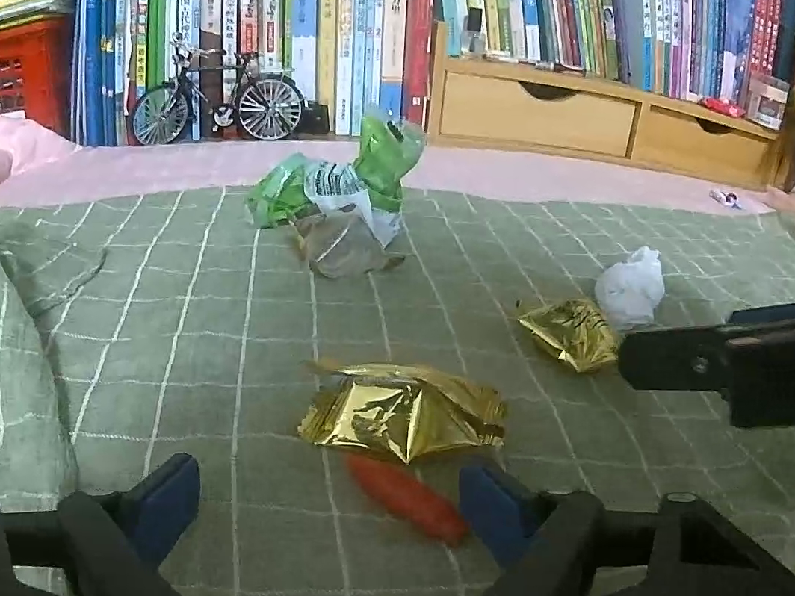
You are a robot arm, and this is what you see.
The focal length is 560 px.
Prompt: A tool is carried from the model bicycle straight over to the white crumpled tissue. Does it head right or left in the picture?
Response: right

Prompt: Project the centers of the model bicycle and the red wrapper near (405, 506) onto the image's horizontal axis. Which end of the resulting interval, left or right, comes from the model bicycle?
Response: left

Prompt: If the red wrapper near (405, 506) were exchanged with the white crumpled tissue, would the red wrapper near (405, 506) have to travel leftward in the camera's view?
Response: no

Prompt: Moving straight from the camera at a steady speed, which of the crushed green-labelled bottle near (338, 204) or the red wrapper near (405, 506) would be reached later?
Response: the crushed green-labelled bottle

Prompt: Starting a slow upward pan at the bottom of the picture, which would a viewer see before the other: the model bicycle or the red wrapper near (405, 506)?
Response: the red wrapper

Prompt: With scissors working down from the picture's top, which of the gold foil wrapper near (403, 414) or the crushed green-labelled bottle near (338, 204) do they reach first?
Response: the crushed green-labelled bottle

